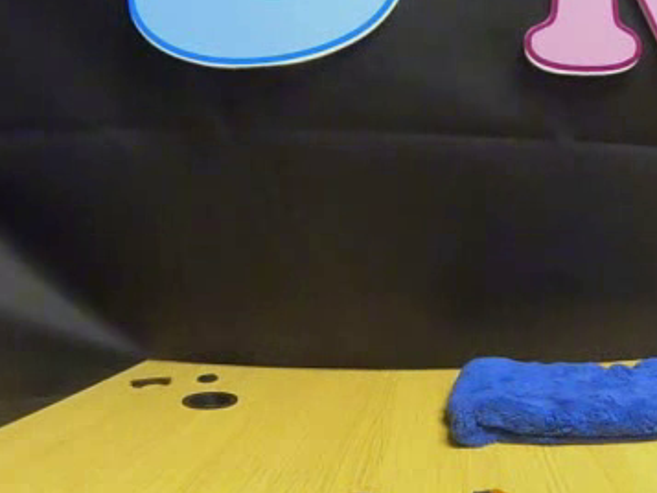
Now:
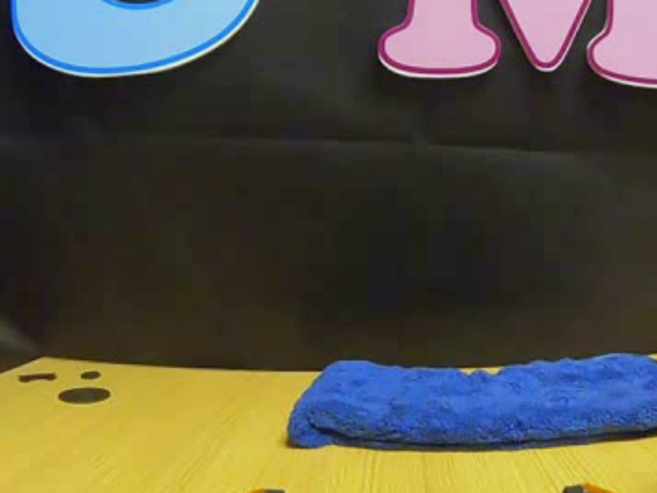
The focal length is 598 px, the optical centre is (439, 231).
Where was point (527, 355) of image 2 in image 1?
out of view
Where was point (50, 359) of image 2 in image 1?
[158, 362]
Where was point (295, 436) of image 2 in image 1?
[458, 436]
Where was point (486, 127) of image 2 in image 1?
[624, 125]
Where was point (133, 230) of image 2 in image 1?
[264, 227]
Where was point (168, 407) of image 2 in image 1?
[306, 410]
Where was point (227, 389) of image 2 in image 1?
[358, 389]
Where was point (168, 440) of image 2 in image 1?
[324, 444]
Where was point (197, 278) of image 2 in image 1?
[332, 276]
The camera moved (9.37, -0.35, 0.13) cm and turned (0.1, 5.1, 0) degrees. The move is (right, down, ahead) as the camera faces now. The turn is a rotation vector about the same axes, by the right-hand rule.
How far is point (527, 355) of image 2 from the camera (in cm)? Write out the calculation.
Match in image 1: out of view, so can't triangulate
Estimated depth ≈ 68.7 cm
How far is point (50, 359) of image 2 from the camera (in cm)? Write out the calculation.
Match in image 1: (158, 362)
Lens distortion: too large to triangulate
Estimated depth ≈ 61.9 cm
